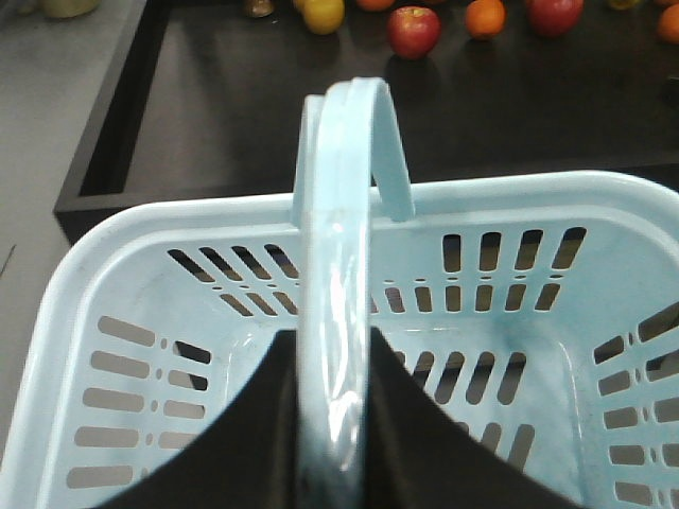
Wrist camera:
> Point column 470, row 402 — depth (mm)?
313 mm
> Point column 132, row 233 — depth (mm)?
242 mm
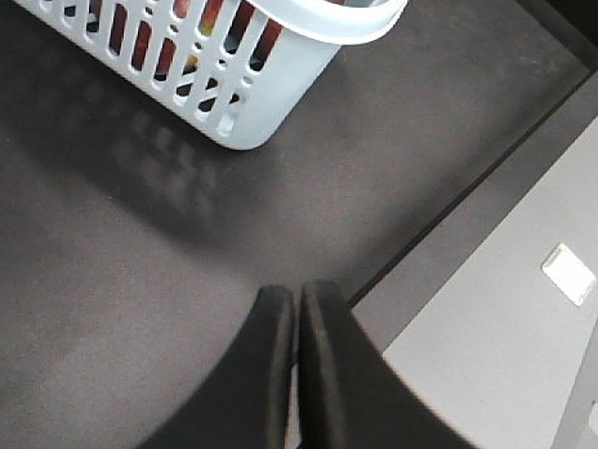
> Point column 259, row 325 — depth (mm)?
98 mm
> Point column 90, row 318 — depth (mm)?
324 mm
